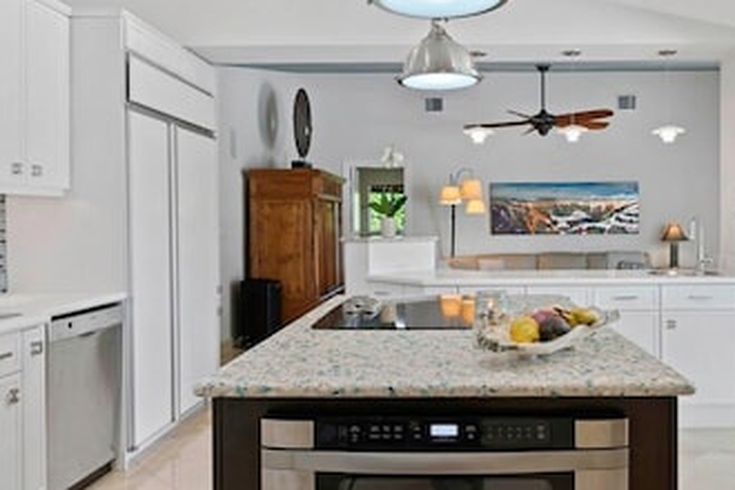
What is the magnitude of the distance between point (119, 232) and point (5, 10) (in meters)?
1.13

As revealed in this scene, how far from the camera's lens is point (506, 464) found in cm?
151

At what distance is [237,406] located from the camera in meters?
1.65

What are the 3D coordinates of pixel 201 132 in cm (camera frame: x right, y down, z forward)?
(-106, -73, 516)

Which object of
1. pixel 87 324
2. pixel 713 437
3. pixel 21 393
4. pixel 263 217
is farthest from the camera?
pixel 263 217

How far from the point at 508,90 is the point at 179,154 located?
4937 mm

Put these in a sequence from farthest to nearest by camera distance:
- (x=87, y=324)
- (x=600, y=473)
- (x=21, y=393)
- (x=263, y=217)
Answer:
1. (x=263, y=217)
2. (x=87, y=324)
3. (x=21, y=393)
4. (x=600, y=473)

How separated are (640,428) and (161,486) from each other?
2.85 metres

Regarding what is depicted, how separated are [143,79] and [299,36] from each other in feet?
3.60

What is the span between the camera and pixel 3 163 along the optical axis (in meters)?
3.50

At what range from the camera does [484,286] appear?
466cm

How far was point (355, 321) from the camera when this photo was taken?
2479 mm

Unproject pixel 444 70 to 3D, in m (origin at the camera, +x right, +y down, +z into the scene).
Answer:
(0.27, -0.61, 2.70)

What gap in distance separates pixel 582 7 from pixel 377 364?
3597 mm

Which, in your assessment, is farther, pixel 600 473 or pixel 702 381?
pixel 702 381

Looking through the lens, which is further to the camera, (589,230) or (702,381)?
(589,230)

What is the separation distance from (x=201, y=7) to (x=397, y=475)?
398 cm

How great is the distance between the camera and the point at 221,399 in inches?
64.7

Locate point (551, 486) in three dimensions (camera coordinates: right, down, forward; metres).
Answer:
(0.38, 0.49, 1.55)

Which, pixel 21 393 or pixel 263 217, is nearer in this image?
pixel 21 393

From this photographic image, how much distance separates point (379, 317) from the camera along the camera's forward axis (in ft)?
8.45

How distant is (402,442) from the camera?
5.04 feet

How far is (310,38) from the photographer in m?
4.92
